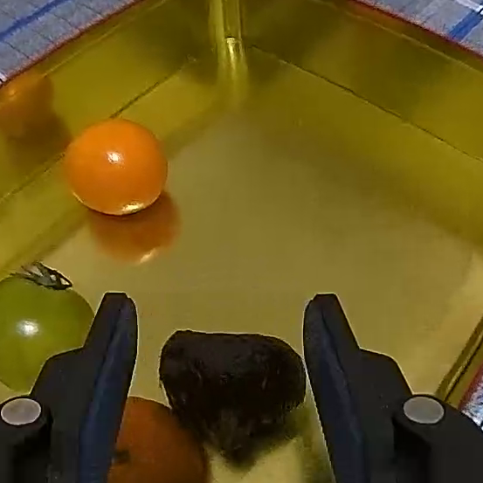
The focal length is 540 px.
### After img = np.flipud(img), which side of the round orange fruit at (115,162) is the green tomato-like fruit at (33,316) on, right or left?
left

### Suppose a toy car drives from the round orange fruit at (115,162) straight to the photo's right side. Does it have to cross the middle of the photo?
yes

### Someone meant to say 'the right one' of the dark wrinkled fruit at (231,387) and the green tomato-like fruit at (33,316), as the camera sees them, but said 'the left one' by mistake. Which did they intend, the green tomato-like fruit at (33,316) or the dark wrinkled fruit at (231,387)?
the dark wrinkled fruit

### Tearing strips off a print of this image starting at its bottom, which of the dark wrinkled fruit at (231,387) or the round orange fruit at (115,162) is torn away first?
the dark wrinkled fruit

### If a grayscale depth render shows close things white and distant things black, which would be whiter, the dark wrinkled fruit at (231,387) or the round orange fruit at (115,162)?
the dark wrinkled fruit

